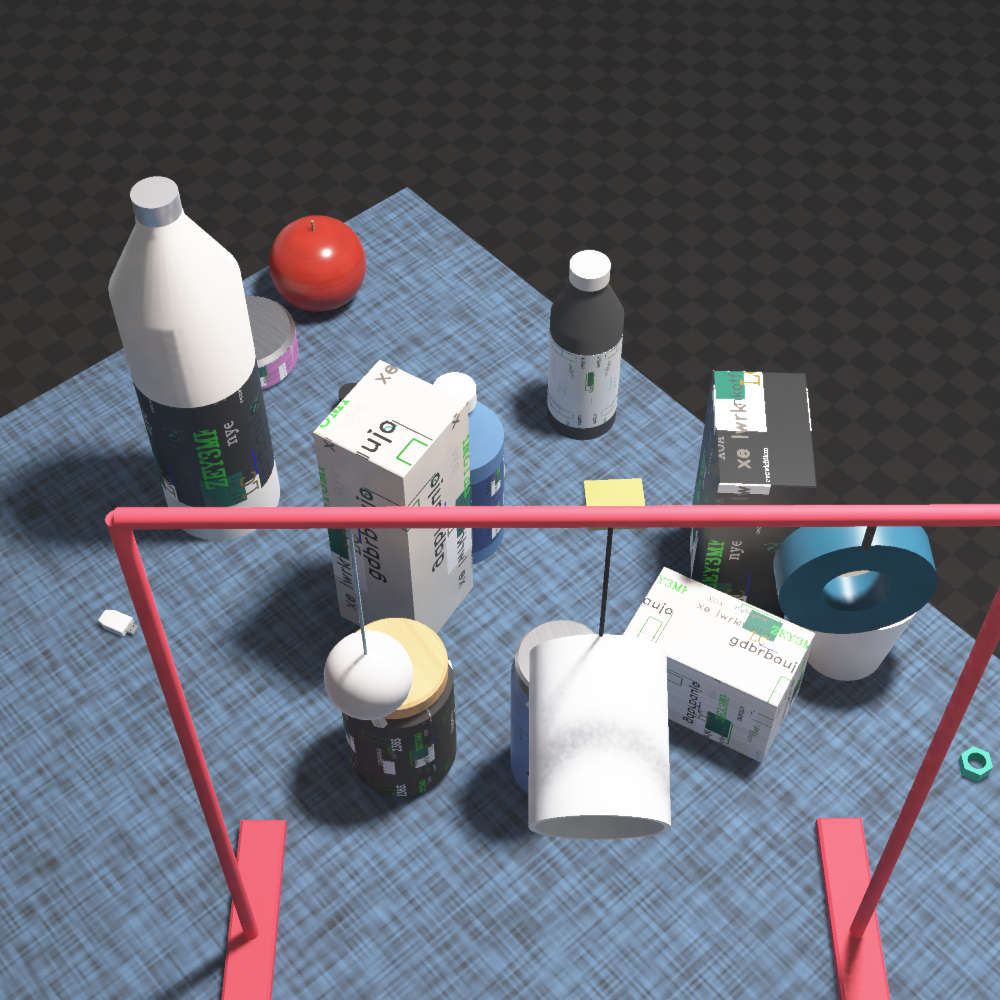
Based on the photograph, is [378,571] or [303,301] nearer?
[378,571]

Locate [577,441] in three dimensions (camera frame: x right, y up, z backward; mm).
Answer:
(63, 47, -1267)

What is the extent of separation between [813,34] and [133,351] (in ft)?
7.05

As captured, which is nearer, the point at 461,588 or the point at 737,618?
the point at 737,618

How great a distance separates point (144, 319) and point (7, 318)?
60.43 inches

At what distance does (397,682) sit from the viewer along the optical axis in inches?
29.17

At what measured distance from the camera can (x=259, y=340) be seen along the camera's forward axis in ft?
4.23

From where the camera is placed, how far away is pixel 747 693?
1.03m

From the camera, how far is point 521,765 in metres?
1.05

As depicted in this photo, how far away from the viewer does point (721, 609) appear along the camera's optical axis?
3.522ft

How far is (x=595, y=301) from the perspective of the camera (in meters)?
1.16

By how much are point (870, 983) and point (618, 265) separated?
5.520 ft

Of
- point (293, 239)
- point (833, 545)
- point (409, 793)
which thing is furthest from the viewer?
point (293, 239)

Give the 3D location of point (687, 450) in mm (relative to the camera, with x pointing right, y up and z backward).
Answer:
(151, 40, -1261)

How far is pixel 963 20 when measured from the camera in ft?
9.56

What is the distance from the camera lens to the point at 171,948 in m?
1.01

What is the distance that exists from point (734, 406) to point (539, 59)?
193.9cm
